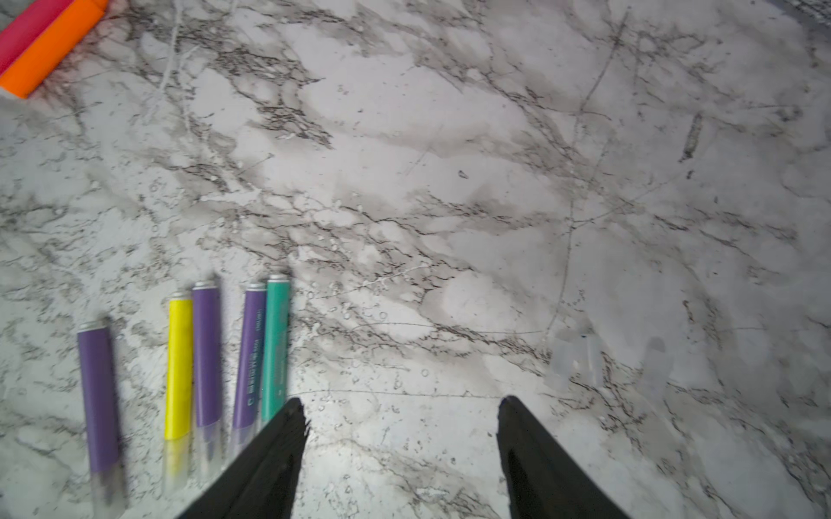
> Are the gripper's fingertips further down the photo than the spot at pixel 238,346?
yes
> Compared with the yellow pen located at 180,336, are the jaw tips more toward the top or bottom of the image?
bottom
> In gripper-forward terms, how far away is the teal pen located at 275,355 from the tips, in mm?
99
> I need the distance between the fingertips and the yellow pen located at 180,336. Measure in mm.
206
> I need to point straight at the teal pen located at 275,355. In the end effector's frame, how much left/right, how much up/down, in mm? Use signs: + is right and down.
[-98, 74]
